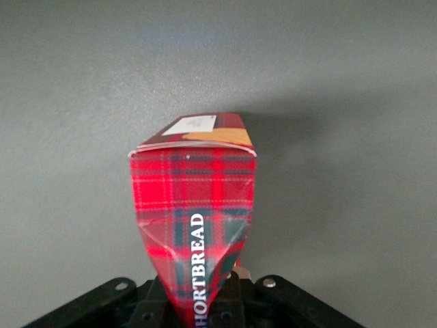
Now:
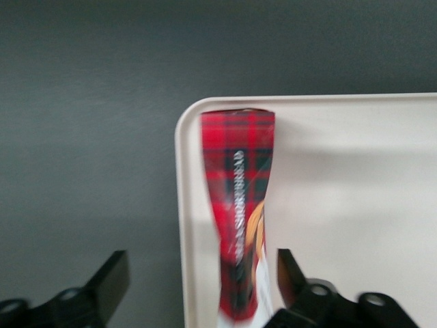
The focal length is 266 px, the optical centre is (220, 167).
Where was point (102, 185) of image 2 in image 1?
[425, 126]
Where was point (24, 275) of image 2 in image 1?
[336, 258]
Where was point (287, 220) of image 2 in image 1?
out of view
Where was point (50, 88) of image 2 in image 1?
[349, 17]
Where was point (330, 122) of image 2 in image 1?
out of view
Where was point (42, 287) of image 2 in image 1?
[358, 266]
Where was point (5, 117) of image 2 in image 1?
[294, 74]
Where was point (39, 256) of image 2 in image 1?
[352, 232]
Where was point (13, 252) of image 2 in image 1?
[320, 235]
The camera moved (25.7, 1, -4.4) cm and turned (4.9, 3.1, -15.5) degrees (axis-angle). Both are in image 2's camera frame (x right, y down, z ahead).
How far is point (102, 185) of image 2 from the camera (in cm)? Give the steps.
Same point in image 1: (425, 126)
Lens distortion: small
Corrected for the turn = (425, 126) rotated by (-4.9, -3.1, 15.5) degrees = (403, 202)
Disparity in x = 403 - 102 = 301 px
Pixels from centre = 403 - 220 = 183 px
Depth = (focal length * move right - pixels from centre * move ahead) / disparity = (266 * 25.7 - 183 * (-4.4)) / 301 = (6836.2 - (-805.2)) / 301 = 7641.4 / 301 = 25.4 cm
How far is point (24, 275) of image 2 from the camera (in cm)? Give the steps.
Same point in image 1: (336, 258)
Lens distortion: small
Corrected for the turn = (336, 258) rotated by (-4.9, -3.1, 15.5) degrees = (292, 309)
Disparity in x = 292 - 24 = 268 px
Pixels from centre = 292 - 220 = 72 px
Depth = (focal length * move right - pixels from centre * move ahead) / disparity = (266 * 25.7 - 72 * (-4.4)) / 268 = (6836.2 - (-316.8)) / 268 = 7153 / 268 = 26.7 cm
